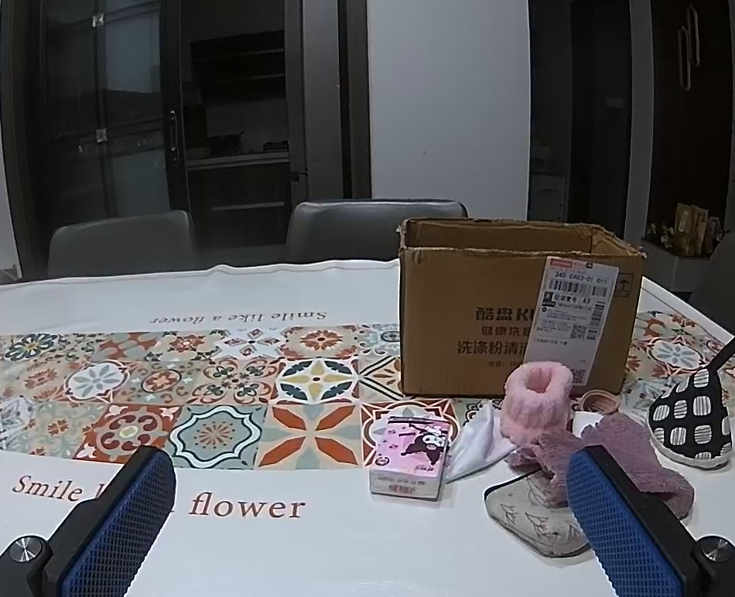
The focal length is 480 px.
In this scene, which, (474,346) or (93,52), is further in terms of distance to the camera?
(93,52)

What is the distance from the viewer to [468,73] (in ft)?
4.98

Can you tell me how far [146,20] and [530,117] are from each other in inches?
60.03

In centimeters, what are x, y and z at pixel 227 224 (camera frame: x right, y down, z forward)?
(-109.6, -58.1, 358.5)

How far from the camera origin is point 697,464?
1.047 feet

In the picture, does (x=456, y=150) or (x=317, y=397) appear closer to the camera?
(x=317, y=397)

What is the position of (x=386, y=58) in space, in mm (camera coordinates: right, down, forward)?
(64, -832, 1500)

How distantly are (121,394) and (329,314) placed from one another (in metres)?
0.31

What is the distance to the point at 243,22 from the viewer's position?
316.8cm

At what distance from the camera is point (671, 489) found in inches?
10.59

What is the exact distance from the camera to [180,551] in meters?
0.28

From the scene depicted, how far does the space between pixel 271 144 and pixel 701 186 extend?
10.336 ft

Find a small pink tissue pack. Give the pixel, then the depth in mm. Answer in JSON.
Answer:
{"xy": [408, 458], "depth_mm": 338}

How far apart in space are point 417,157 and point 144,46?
116.6cm

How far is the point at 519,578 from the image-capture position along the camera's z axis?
25.5cm

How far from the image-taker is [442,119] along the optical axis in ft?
5.18

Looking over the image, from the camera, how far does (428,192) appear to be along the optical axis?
5.487 ft

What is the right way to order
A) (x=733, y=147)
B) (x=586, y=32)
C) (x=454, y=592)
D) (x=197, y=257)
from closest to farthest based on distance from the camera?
1. (x=454, y=592)
2. (x=197, y=257)
3. (x=733, y=147)
4. (x=586, y=32)
